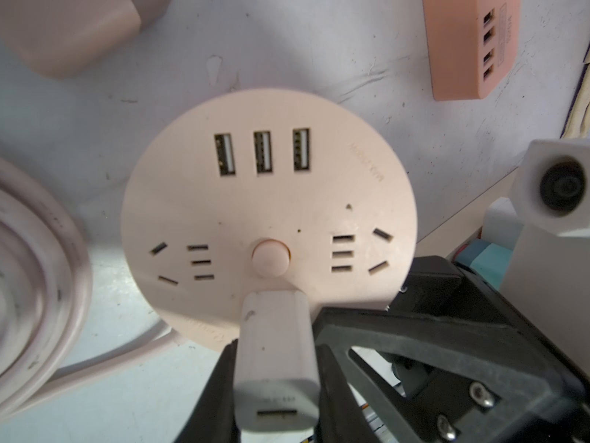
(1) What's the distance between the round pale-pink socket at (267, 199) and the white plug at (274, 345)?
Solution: 4.3 cm
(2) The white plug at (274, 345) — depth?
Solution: 7.5 cm
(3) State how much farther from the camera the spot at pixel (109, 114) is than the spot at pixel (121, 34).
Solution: 2.2 cm
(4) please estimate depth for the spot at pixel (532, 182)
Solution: 11.1 cm
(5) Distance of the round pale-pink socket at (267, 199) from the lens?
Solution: 8.3 cm
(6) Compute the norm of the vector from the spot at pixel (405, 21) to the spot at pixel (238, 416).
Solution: 20.6 cm
